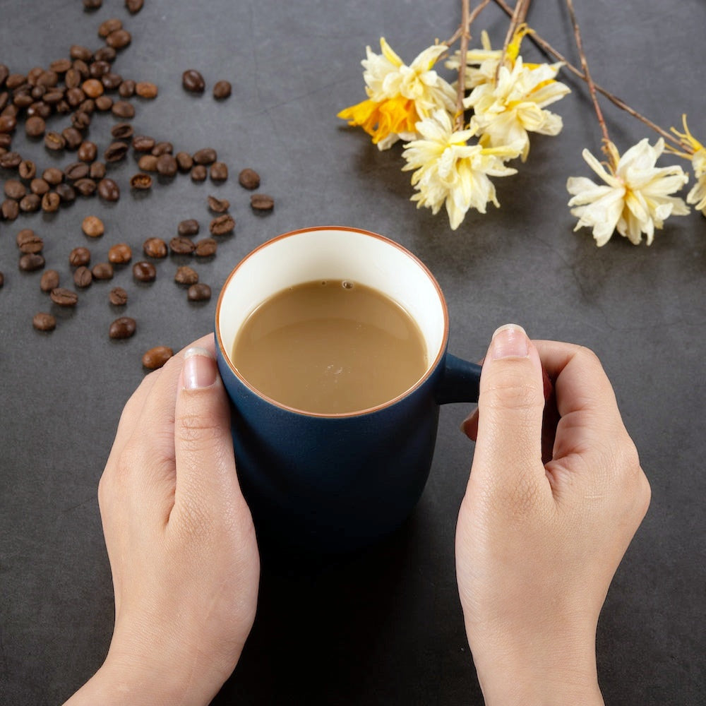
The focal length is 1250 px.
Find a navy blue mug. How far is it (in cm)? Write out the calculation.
Pixel: (348, 447)
Edge pixels: (334, 548), (342, 229)
Size in pixels = sqrt((342 - 334)**2 + (548 - 229)**2) = 319 px
Physical size ~ 12.0 cm
Distance = focal length * physical size / size in pixels = 1250 * 12.0 / 319 = 47.0 cm
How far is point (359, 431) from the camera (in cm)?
43.4
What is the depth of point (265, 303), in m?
0.500
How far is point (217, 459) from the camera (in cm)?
45.5
